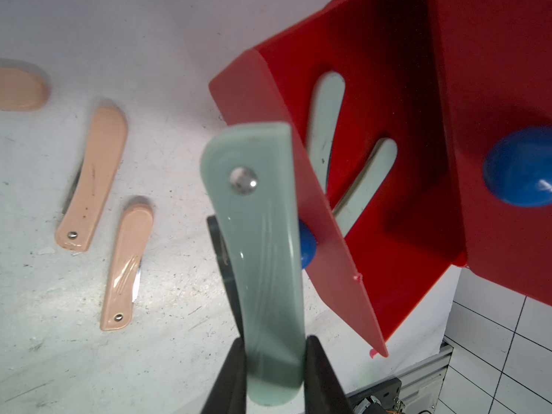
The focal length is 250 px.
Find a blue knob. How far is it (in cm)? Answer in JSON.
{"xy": [536, 164], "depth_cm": 9.7}
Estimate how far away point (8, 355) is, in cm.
18.0
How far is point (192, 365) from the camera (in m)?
0.26
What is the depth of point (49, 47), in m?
0.16
